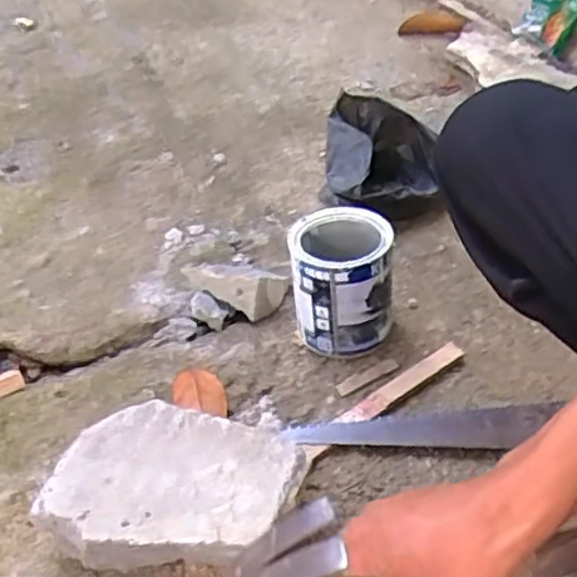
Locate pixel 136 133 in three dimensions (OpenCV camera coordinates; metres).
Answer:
(-0.244, -0.250, 1.187)

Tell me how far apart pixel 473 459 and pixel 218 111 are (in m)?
0.757

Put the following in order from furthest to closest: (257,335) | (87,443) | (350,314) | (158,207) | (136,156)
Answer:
1. (136,156)
2. (158,207)
3. (257,335)
4. (350,314)
5. (87,443)

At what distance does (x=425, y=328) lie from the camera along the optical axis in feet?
2.728

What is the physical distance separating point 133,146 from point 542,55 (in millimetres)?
770

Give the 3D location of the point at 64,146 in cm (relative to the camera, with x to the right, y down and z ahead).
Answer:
(-35.1, -22.4, 116.6)

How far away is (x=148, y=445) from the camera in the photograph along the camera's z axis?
0.636 meters

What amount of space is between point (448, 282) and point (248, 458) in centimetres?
38.8

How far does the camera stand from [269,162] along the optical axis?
112.1cm

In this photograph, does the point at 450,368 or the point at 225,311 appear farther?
the point at 225,311

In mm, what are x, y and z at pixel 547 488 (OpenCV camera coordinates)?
(126, 97, 344)

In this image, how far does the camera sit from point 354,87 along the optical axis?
51.86 inches

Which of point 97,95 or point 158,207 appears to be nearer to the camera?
point 158,207

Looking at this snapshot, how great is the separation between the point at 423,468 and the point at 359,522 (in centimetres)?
33.7

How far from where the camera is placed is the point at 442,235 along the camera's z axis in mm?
962

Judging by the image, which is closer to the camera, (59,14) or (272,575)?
(272,575)

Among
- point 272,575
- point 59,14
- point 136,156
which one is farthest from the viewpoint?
point 59,14

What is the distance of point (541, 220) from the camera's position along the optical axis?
49.9 cm

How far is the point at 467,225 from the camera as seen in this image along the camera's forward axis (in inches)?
20.24

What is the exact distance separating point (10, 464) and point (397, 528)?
48.2 cm

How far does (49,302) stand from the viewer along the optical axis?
903 millimetres

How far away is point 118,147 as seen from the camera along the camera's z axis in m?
1.164

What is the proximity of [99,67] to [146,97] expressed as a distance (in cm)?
16.7
